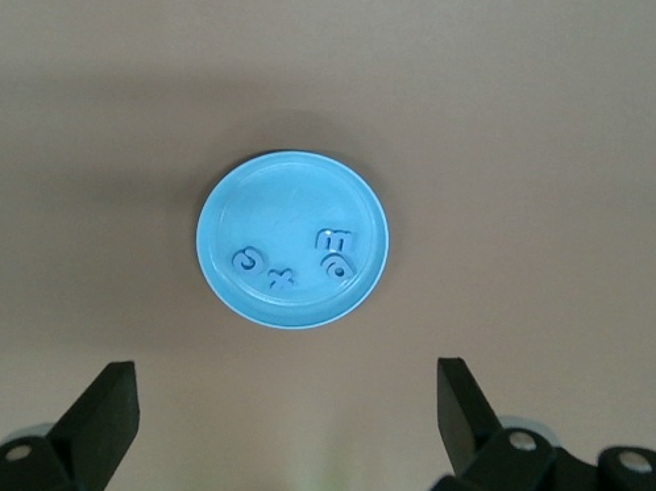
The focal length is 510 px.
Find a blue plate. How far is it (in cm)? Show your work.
Location: (293, 227)
Opposite edges: (196, 240), (387, 240)
Apparent size = 387 − 196 = 191 px
True size ≈ 19.7 cm
Distance = focal length × true size ÷ apparent size = 510 × 19.7 ÷ 191 = 52.6 cm
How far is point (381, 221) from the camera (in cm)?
52.4
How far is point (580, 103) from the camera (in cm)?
51.9
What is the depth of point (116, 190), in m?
0.53
